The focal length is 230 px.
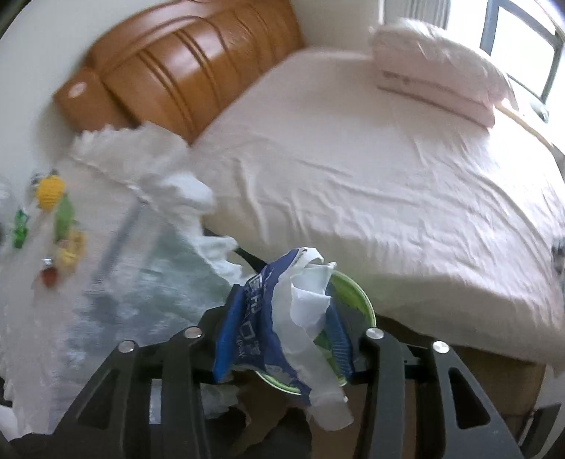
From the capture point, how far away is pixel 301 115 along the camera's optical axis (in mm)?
789

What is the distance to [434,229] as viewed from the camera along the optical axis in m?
0.506

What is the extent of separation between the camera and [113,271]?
238 mm

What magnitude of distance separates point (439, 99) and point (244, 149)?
3.003 ft

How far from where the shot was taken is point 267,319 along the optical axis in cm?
9.5

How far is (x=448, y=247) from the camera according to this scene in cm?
47.1

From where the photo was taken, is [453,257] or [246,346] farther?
[453,257]

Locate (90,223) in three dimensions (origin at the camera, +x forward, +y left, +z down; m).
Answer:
(0.241, 0.276, -0.011)

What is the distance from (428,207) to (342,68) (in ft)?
3.022

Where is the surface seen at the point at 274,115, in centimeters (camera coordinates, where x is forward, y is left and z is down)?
(80.6, 3.0, -44.3)

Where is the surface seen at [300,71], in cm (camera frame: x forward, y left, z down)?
(99.7, -9.5, -83.8)

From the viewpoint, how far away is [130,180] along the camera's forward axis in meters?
0.259

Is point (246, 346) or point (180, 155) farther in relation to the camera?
point (180, 155)

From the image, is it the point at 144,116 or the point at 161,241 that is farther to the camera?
the point at 144,116

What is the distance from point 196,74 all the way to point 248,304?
89.7 centimetres

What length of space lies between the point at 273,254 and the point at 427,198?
18.31 inches

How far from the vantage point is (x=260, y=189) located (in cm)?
63.1

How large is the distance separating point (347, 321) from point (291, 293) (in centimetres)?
2.8

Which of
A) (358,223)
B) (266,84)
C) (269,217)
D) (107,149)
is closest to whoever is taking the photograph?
(107,149)

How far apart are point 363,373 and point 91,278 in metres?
0.308

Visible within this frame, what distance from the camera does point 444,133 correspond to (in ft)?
2.248

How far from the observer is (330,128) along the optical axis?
0.735m

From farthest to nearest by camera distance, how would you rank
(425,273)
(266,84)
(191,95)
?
(266,84), (191,95), (425,273)
